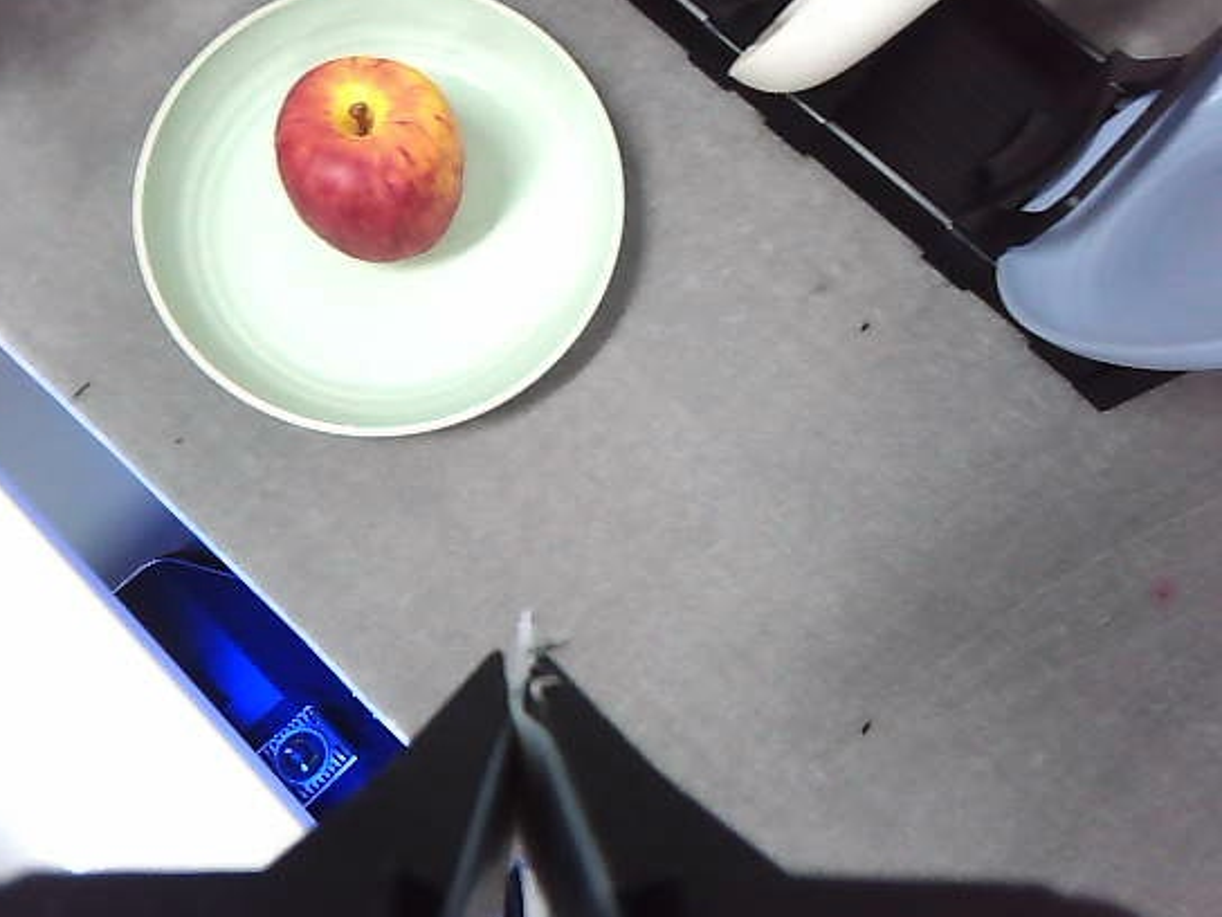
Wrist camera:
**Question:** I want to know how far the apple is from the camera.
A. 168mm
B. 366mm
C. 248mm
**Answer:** B

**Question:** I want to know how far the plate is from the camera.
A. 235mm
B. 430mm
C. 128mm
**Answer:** B

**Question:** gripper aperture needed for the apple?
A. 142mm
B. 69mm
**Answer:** B

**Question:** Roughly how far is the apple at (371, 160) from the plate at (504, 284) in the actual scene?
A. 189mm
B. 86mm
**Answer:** B

